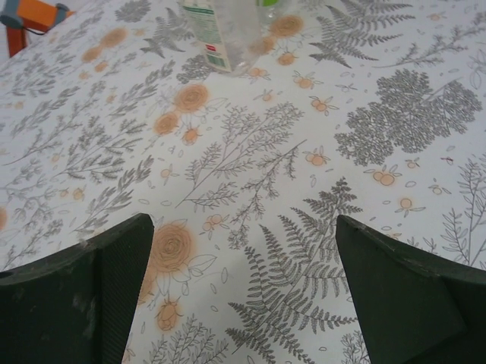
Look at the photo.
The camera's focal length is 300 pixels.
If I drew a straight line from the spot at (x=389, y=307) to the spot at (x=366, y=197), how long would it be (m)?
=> About 0.166 m
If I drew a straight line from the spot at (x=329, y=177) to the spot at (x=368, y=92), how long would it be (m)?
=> About 0.101 m
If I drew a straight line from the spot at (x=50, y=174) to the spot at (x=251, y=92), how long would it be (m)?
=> About 0.247 m
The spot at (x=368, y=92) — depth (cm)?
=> About 29.0 cm
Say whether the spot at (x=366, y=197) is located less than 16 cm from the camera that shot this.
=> No
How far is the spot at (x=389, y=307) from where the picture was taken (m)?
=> About 0.093 m
